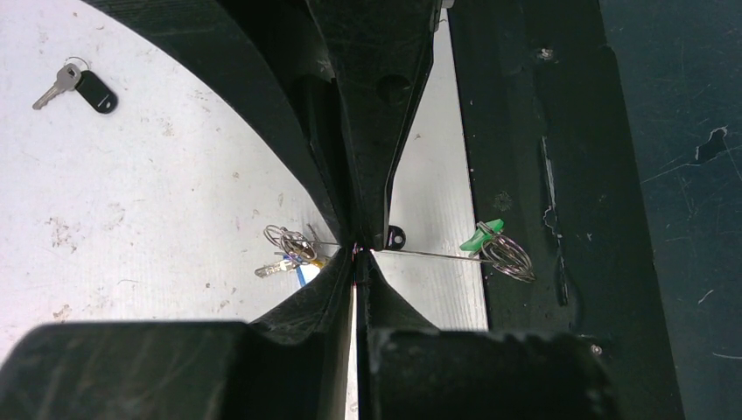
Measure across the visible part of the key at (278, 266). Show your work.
Real span ≈ 3.5 cm
Edges: (255, 273), (296, 262)
Span in the image = √((296 - 255)² + (273 - 262)²) = 42 px
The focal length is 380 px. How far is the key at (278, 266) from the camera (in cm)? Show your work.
Distance = focal length · real span / span in the image = 380 · 3.5 / 42 = 31.7 cm
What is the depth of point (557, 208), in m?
0.30
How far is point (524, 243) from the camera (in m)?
0.30
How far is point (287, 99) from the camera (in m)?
0.09
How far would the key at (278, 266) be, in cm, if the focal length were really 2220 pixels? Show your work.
Distance = focal length · real span / span in the image = 2220 · 3.5 / 42 = 185.0 cm
